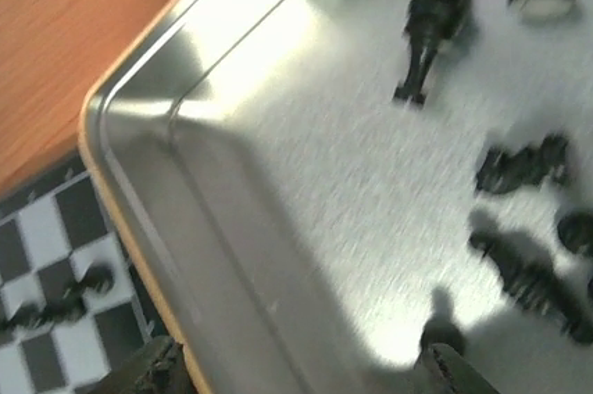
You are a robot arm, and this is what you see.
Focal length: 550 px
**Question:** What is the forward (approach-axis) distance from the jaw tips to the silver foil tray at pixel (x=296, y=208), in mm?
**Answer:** 124 mm

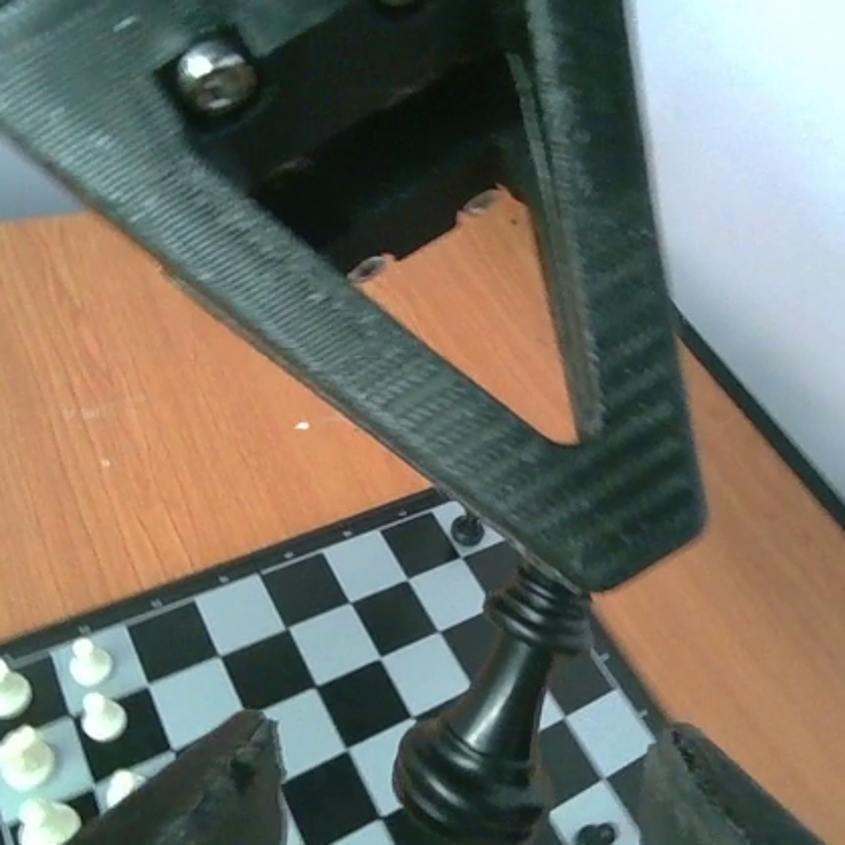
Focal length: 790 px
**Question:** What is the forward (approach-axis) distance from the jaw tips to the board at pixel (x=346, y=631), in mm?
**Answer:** 225 mm

